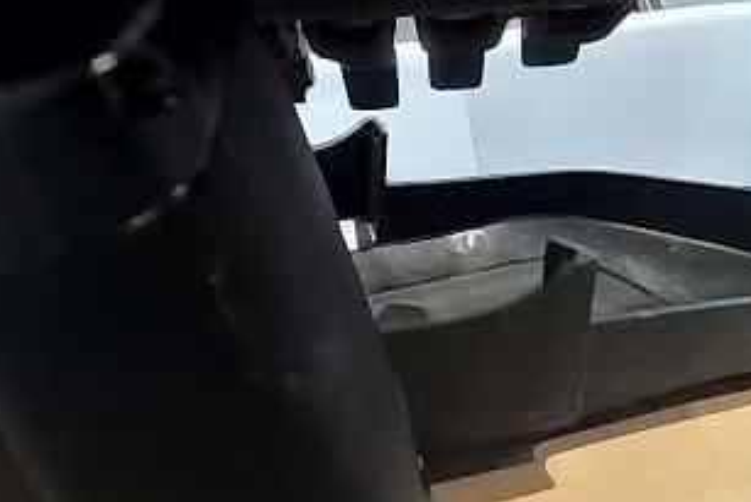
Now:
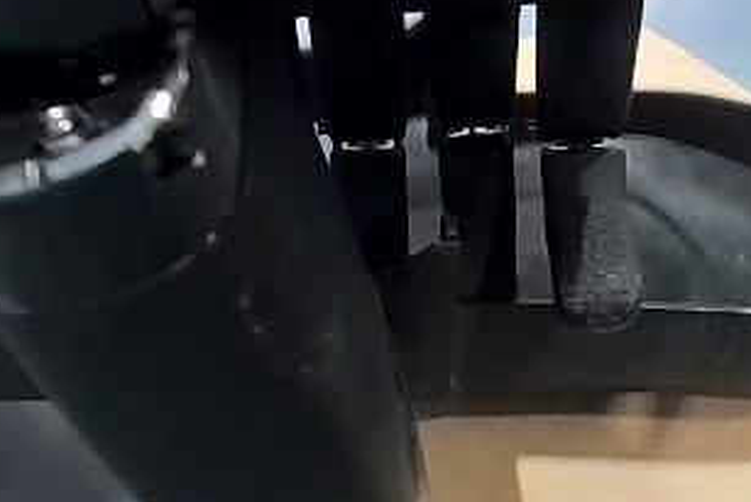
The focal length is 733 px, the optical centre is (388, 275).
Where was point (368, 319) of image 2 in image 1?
on the gripper
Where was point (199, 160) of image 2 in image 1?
on the gripper
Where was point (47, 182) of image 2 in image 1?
moved
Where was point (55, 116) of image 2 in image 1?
moved
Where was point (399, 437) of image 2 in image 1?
on the gripper
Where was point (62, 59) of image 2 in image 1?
on the gripper
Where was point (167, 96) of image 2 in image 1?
moved
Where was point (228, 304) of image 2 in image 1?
on the gripper
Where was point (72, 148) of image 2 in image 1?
moved
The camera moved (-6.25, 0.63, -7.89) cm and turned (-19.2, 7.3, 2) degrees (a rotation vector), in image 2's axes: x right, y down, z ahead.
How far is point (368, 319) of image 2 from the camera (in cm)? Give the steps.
Match in image 1: it moves with the camera, so can't triangulate
Depth by eye ~ 7.5 cm
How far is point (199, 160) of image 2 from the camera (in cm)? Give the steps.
Match in image 1: it moves with the camera, so can't triangulate
Depth by eye ~ 5.3 cm
